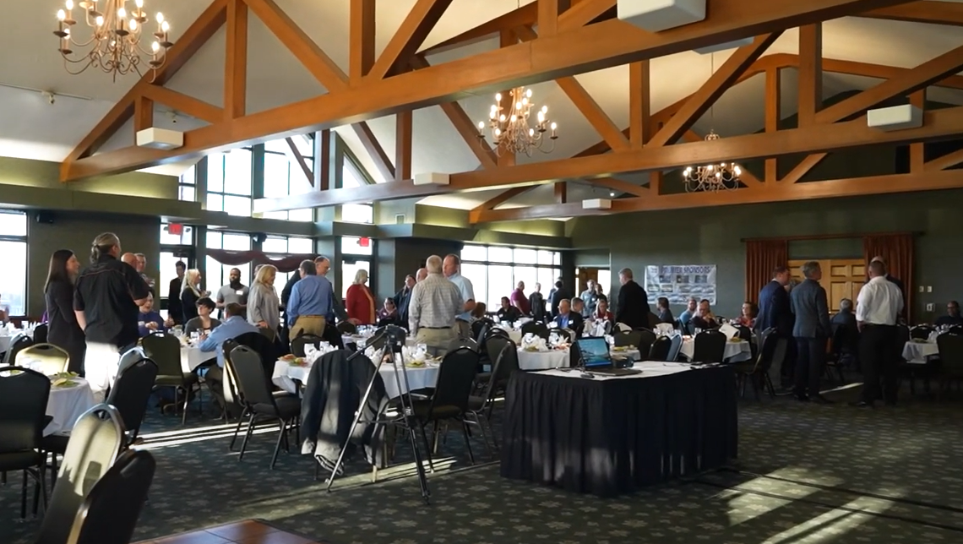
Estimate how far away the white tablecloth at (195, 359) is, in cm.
777.7
